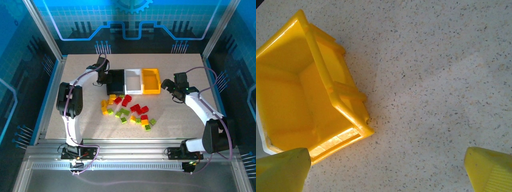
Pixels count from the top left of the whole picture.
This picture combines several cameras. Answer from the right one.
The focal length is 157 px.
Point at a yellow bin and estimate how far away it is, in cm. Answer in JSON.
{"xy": [304, 100], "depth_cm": 27.2}
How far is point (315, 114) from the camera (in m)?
0.268
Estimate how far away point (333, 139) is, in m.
0.202
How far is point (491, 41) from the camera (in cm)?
18.1
